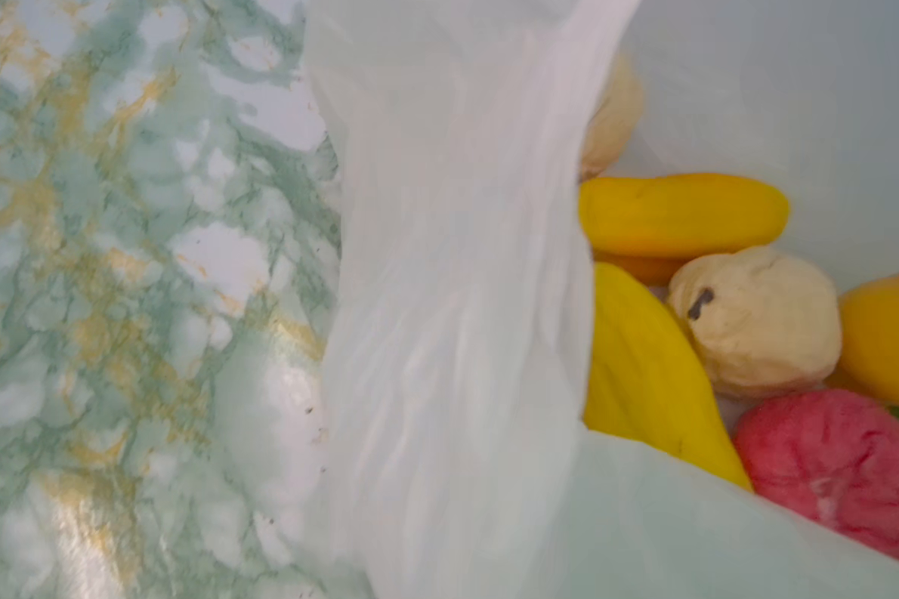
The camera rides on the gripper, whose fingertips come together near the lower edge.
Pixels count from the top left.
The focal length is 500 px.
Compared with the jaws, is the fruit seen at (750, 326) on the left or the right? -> right
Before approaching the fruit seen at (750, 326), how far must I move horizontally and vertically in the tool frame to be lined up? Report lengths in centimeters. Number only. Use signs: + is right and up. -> (14.6, -2.1)
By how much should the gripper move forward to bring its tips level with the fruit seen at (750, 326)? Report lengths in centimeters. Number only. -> 12.6
